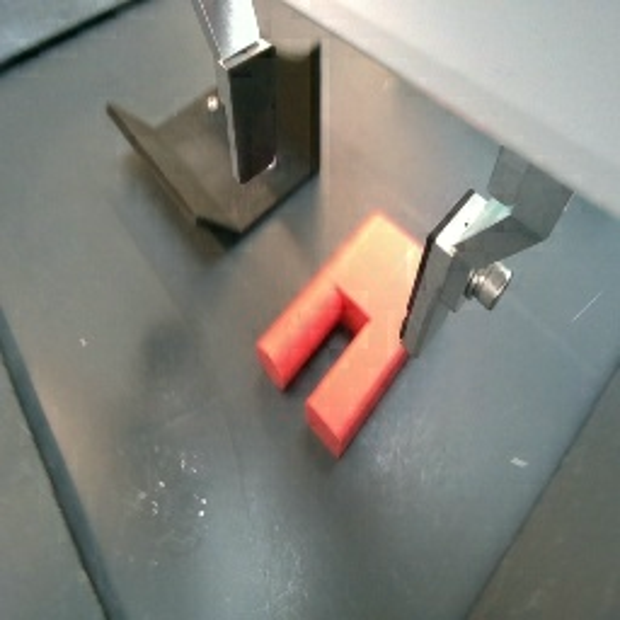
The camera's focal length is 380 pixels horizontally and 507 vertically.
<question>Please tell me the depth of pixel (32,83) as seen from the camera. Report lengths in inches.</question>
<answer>14.0 inches</answer>
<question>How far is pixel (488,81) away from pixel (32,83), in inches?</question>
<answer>17.0 inches</answer>
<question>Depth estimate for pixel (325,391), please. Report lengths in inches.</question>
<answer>7.5 inches</answer>
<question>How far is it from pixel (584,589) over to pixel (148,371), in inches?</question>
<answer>8.7 inches</answer>
